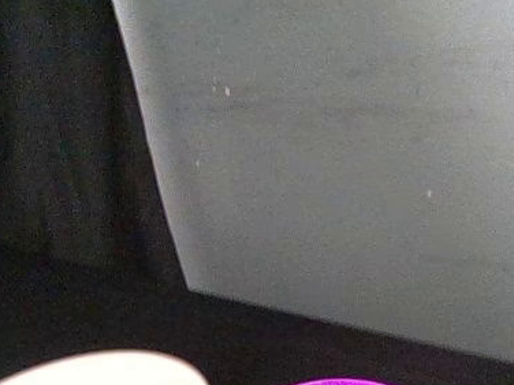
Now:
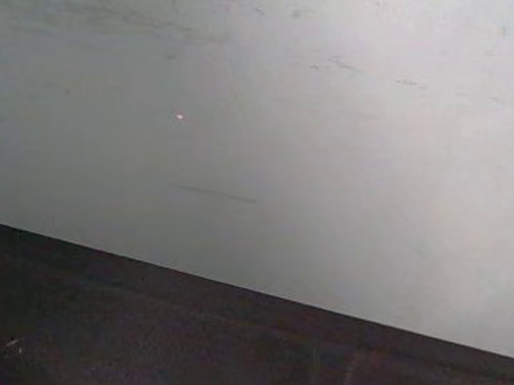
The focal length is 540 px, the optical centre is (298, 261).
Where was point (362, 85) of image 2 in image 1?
out of view
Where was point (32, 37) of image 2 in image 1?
[294, 144]
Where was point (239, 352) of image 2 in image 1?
out of view
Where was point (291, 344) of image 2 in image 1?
out of view
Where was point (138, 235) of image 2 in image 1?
[394, 309]
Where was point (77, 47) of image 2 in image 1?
[332, 145]
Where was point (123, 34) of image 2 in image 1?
[372, 128]
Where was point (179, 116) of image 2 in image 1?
[429, 193]
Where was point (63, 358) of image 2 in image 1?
out of view
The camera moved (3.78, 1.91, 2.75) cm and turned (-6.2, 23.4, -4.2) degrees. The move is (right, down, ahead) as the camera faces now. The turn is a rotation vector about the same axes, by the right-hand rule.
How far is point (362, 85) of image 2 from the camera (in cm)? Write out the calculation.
Match in image 1: out of view, so can't triangulate
Depth ≈ 60.9 cm
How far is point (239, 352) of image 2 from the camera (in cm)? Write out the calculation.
Match in image 1: out of view, so can't triangulate
Depth ≈ 33.1 cm
